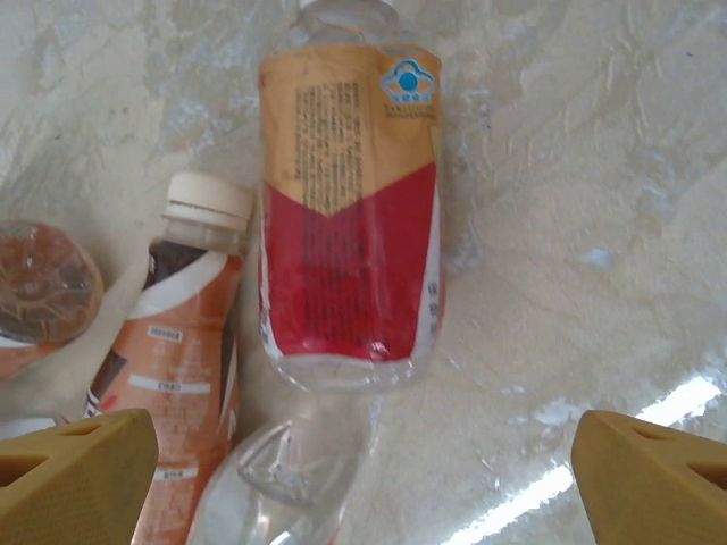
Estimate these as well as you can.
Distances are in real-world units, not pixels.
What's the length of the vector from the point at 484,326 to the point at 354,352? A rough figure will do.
7 cm

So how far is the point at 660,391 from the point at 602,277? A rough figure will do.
5 cm

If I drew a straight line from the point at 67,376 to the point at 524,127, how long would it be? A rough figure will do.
25 cm

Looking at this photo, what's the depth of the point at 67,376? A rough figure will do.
23 cm

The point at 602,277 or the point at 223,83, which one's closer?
the point at 602,277

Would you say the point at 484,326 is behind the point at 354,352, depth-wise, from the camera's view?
yes

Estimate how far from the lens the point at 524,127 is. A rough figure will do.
16 cm

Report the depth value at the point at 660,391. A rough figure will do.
16 cm

